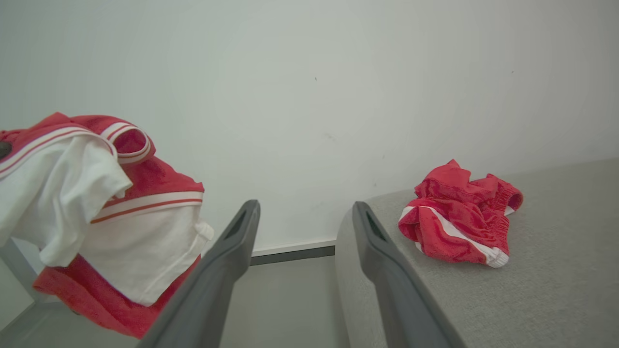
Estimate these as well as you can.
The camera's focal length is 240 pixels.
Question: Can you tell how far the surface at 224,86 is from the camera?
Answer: 63.3 cm

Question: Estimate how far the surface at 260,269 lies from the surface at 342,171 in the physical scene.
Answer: 45.8 cm

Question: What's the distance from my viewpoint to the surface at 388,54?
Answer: 60.8 cm

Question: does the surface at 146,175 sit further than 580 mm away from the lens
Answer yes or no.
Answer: No

